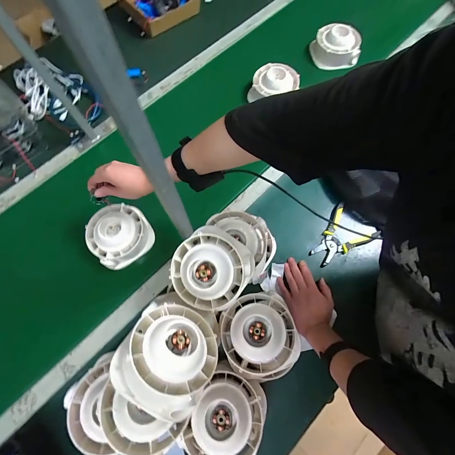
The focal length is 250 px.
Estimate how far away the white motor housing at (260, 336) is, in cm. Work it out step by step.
Opposite edges: (261, 292), (261, 381)
Actual span ~ 16.1 cm
Span in pixels = 381 - 292 = 89 px
Depth = focal length * actual span / span in pixels = 250 * 16.1 / 89 = 45.2 cm
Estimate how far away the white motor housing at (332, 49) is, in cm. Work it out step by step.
Opposite edges: (308, 47), (361, 47)
Actual span ~ 16.7 cm
Span in pixels = 361 - 308 = 53 px
Depth = focal length * actual span / span in pixels = 250 * 16.7 / 53 = 78.8 cm
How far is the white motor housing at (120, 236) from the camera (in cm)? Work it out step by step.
Opposite edges: (91, 253), (144, 215)
Actual span ~ 15.3 cm
Span in pixels = sqrt((144 - 91)**2 + (253 - 215)**2) = 65 px
Depth = focal length * actual span / span in pixels = 250 * 15.3 / 65 = 58.8 cm
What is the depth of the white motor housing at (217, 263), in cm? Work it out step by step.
Opposite edges: (232, 236), (185, 302)
Actual span ~ 14.6 cm
Span in pixels = sqrt((232 - 185)**2 + (302 - 236)**2) = 81 px
Depth = focal length * actual span / span in pixels = 250 * 14.6 / 81 = 45.1 cm
